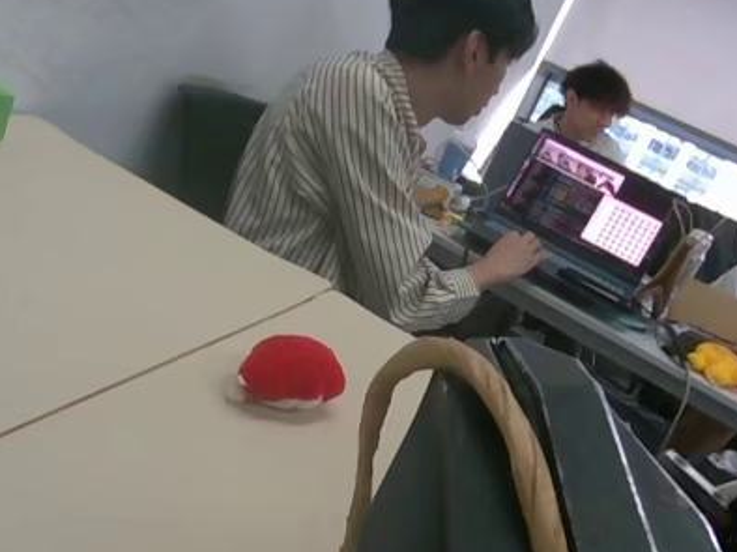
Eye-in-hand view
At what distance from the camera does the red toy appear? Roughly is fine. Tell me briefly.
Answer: Maybe 49 cm.
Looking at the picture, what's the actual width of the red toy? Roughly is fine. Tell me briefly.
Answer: About 5 cm, judging by the image.
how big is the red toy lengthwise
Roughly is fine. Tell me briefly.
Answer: About 7 cm.
